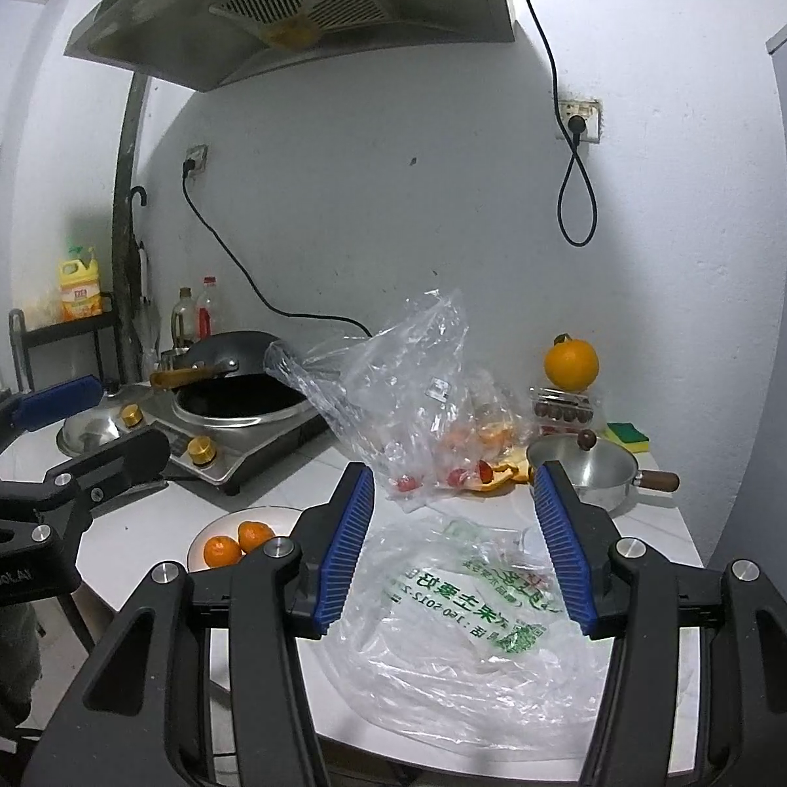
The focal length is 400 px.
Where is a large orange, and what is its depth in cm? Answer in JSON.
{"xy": [570, 363], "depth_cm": 65.5}
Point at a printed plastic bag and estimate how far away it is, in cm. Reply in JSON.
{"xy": [454, 646], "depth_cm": 30.4}
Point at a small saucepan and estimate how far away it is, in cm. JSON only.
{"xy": [603, 472], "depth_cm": 54.9}
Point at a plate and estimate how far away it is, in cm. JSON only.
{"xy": [279, 519], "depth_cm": 43.5}
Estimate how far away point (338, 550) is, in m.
0.079
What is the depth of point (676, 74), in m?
0.585
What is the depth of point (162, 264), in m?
0.964
